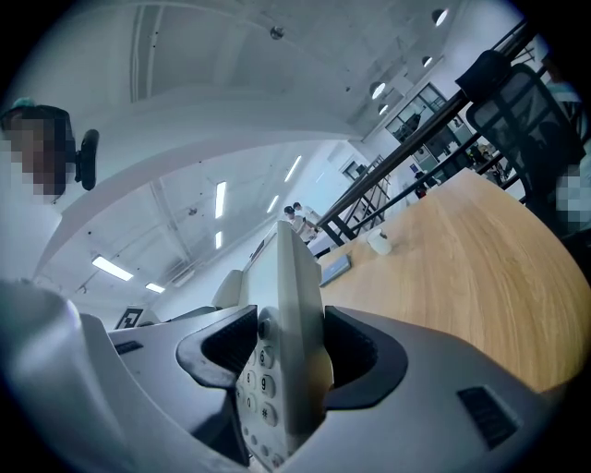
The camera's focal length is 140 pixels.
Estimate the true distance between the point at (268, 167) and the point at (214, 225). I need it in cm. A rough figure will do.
Roughly 268 centimetres.

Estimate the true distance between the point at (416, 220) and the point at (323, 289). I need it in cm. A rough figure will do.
Roughly 56 centimetres.

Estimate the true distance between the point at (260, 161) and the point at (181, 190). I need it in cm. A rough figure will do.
Roughly 232 centimetres.

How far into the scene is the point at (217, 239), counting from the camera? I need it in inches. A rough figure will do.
Roughly 184 inches.

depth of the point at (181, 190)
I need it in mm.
Roughly 2537 millimetres.

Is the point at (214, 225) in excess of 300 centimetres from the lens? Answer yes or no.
Yes.

